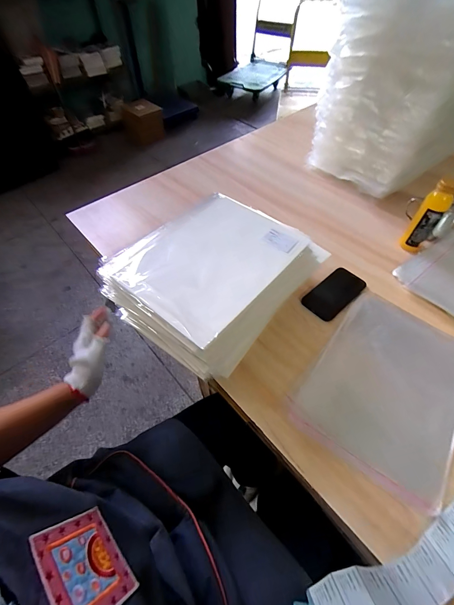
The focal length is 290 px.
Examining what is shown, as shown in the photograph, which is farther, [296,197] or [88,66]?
[88,66]

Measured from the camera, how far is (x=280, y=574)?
431 millimetres

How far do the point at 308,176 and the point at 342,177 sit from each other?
0.324ft

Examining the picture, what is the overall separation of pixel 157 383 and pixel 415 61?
1370 millimetres

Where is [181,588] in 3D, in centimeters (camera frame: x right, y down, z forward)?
(-5.7, 35.3, 35.8)

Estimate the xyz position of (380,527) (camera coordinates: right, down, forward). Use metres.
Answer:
(0.216, 0.318, 0.407)

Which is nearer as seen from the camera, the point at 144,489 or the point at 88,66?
the point at 144,489

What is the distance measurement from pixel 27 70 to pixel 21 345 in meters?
1.730

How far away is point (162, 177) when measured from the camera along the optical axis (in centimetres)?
89.8

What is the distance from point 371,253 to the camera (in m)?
0.717

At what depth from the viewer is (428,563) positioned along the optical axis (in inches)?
14.79

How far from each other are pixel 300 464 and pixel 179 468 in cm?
21.3

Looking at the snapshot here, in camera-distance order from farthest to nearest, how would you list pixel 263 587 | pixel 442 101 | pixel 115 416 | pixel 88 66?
pixel 88 66, pixel 115 416, pixel 442 101, pixel 263 587

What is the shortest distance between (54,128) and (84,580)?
102.41 inches

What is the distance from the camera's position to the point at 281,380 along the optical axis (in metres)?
0.534

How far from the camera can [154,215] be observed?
0.848 meters

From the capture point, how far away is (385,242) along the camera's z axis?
0.740 m

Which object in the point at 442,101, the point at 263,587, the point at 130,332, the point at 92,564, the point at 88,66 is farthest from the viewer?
the point at 88,66

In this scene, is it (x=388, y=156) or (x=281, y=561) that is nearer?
(x=281, y=561)

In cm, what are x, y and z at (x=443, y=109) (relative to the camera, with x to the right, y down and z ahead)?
(48.6, -43.4, 65.0)

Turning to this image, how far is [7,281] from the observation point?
1.651 m

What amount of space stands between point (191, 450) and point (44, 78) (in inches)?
99.36

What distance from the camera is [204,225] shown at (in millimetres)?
560
